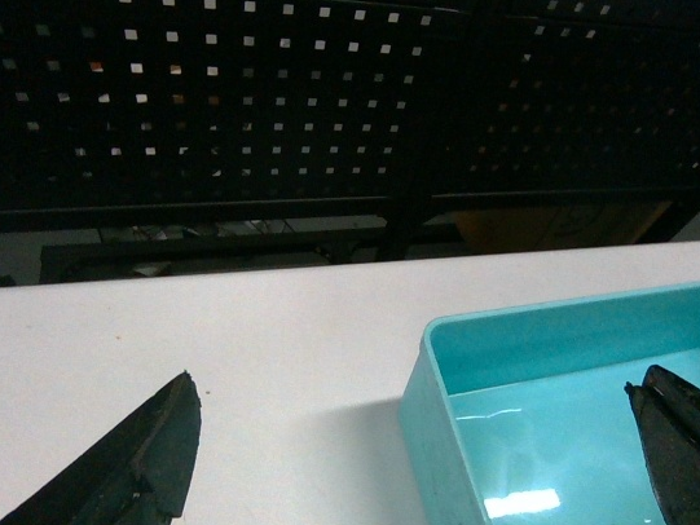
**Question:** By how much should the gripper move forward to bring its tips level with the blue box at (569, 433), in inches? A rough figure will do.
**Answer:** ~7 inches.

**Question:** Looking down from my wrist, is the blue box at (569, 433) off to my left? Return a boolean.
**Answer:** False

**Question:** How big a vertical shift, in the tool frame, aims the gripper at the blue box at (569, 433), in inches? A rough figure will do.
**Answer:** 8 inches down.

